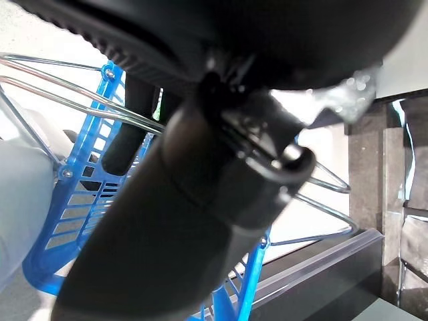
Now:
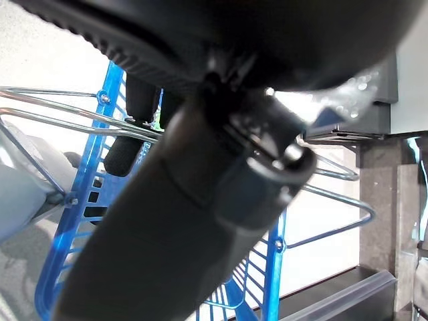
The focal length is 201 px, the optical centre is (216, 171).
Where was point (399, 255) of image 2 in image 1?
[386, 214]
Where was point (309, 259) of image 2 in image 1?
[302, 223]
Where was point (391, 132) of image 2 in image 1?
[377, 96]
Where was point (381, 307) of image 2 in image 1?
[369, 262]
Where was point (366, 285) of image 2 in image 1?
[355, 242]
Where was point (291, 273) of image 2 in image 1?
[285, 236]
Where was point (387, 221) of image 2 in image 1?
[374, 183]
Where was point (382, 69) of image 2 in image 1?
hidden
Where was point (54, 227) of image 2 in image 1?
hidden
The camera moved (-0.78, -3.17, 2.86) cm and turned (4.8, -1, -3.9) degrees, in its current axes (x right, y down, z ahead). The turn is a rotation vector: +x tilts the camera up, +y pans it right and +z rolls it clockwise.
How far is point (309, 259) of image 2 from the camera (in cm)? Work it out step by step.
Same point in image 1: (302, 223)
Lens distortion: small
Corrected for the turn = (302, 223) rotated by (-4.8, 1, 3.9) degrees = (304, 248)
Shift in y = 248 - 259 = -11 px
Pixels from centre = 248 - 171 = 77 px
Depth = (focal length · move down - pixels from centre · move ahead) / shift = (201 · (-3.17) - 77 · 2.86) / (-11) = (-637.17 - 220.22) / (-11) = -857.39 / (-11) = 77.9 cm
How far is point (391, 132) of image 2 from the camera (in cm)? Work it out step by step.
Same point in image 1: (377, 96)
Lens distortion: small
Corrected for the turn = (377, 96) rotated by (-4.8, 1, 3.9) degrees = (383, 125)
Shift in x = 383 - 391 = -8 px, too small to triangulate
Estimated depth ≈ 76.0 cm
